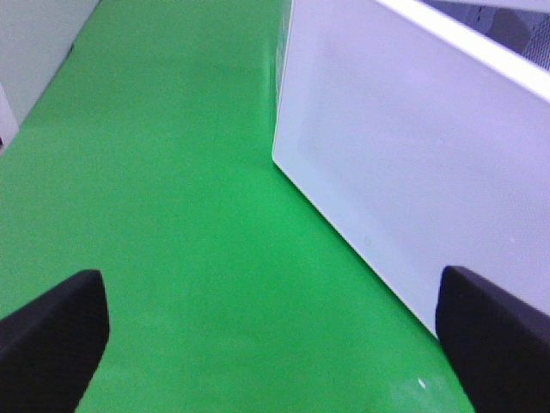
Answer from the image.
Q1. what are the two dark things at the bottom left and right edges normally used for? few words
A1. gripping and picking up objects

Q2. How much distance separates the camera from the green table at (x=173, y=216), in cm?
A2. 48.6

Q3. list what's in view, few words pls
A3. green surface, white box-like object, two dark gripper fingers

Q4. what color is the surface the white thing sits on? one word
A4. green

